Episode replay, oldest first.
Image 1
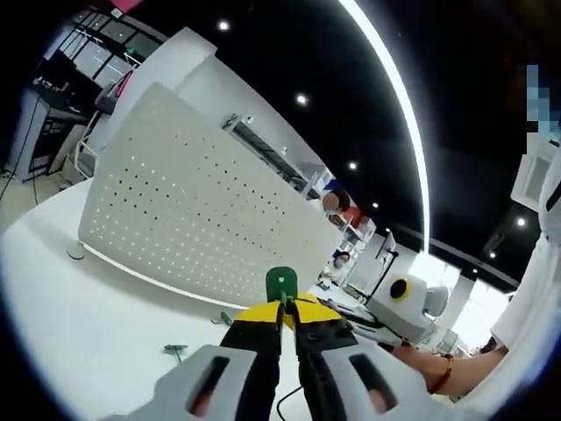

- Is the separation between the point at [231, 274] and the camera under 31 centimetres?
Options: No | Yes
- No
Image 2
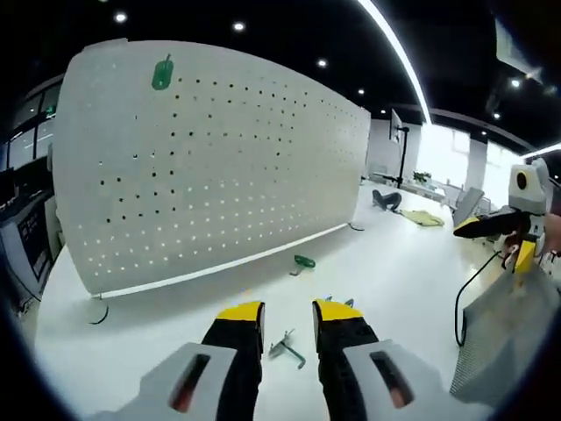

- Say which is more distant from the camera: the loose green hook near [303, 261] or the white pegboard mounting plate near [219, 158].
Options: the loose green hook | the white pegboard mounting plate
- the loose green hook
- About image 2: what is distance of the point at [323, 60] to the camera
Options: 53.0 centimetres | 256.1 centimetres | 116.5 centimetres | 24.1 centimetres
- 256.1 centimetres
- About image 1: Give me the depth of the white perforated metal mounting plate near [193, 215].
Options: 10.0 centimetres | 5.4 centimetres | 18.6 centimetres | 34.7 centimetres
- 34.7 centimetres
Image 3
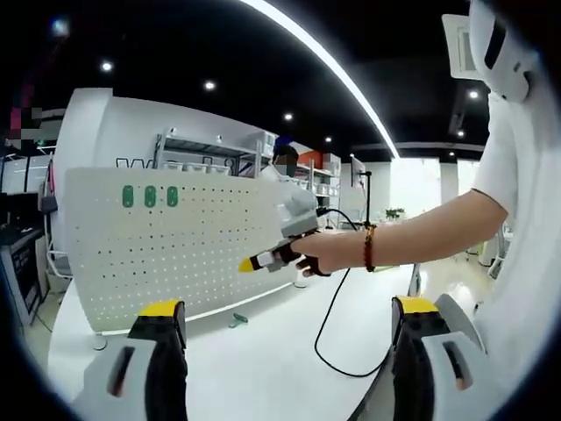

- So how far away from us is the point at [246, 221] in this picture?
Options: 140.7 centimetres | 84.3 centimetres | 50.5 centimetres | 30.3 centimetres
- 50.5 centimetres
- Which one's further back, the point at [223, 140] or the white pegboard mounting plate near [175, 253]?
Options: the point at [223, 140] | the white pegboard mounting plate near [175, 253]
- the point at [223, 140]
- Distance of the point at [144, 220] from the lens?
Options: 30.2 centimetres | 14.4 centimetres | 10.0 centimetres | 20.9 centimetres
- 30.2 centimetres
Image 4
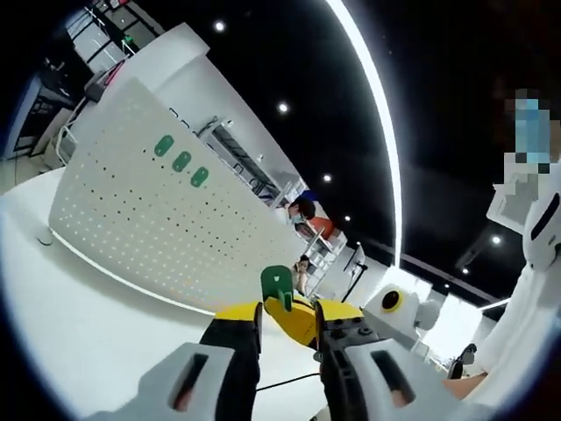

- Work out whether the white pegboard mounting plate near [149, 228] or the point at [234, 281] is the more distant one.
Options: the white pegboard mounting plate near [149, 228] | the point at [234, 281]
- the point at [234, 281]
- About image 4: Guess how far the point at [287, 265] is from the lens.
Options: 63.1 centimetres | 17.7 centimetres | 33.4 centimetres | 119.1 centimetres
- 63.1 centimetres
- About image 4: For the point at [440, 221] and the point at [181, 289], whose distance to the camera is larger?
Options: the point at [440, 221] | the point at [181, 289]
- the point at [440, 221]
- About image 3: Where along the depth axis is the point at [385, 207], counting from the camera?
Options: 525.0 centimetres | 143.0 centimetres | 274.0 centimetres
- 525.0 centimetres
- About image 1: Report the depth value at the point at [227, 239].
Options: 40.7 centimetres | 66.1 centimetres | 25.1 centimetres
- 40.7 centimetres
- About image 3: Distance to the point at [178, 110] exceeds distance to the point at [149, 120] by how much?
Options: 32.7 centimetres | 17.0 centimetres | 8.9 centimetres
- 32.7 centimetres
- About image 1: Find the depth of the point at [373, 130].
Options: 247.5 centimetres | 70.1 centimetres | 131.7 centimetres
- 247.5 centimetres
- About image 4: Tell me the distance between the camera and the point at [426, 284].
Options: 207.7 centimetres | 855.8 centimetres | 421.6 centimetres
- 421.6 centimetres
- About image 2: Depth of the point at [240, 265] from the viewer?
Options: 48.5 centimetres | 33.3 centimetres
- 33.3 centimetres
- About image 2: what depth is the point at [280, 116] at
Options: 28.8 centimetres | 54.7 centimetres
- 28.8 centimetres
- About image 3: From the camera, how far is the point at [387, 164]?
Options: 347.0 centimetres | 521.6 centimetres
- 521.6 centimetres
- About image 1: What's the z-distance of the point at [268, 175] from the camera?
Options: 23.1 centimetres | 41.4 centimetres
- 41.4 centimetres
